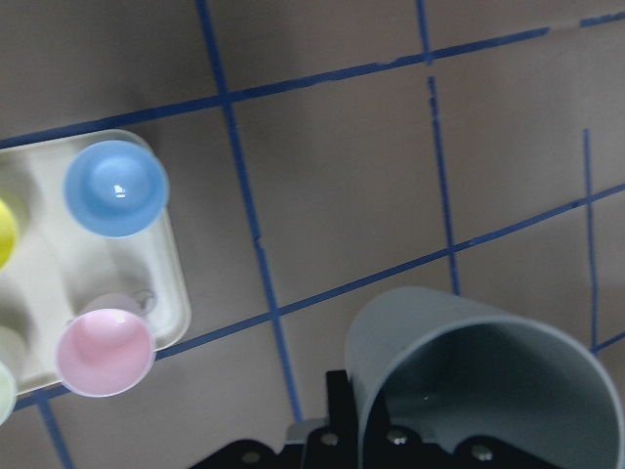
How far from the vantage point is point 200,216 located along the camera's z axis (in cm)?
46.9

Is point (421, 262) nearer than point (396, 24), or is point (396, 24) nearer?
point (396, 24)

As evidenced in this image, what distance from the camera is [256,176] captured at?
1.582 feet

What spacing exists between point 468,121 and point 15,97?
484 mm

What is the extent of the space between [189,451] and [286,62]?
0.440 meters

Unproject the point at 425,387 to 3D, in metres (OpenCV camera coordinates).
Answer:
(0.051, 0.071, 0.212)

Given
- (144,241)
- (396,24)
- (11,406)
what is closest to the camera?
(11,406)

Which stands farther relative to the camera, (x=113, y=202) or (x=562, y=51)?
(x=562, y=51)

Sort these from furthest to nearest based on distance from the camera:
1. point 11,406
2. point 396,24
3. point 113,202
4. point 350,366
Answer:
point 396,24 → point 113,202 → point 11,406 → point 350,366

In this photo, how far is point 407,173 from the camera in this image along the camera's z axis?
54.7 centimetres

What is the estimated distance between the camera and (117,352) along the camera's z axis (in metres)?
0.394

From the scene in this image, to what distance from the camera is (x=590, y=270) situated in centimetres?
69.0

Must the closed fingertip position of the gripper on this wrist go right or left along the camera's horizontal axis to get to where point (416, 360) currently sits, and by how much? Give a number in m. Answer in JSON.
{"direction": "right", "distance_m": 0.034}

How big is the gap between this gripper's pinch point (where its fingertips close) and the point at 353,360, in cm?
1.4

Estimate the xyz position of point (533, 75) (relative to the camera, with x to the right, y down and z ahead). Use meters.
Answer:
(0.284, -0.209, 0.588)

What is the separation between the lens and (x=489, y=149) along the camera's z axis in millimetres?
584

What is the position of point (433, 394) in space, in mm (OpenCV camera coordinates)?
(55, 74, 211)

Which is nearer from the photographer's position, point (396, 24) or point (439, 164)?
point (396, 24)

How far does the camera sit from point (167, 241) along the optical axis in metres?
0.454

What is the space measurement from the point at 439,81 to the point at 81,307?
1.519ft

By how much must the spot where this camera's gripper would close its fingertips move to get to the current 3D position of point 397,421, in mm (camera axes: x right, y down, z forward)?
(23, 22, 34)

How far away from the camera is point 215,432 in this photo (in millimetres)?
516

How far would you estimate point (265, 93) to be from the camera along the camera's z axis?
47.0cm

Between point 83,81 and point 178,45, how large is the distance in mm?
93

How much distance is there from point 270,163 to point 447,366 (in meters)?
0.325

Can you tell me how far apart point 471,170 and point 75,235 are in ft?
1.506

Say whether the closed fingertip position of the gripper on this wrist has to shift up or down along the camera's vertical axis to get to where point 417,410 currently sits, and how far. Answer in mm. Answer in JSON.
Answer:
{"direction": "down", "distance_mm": 22}
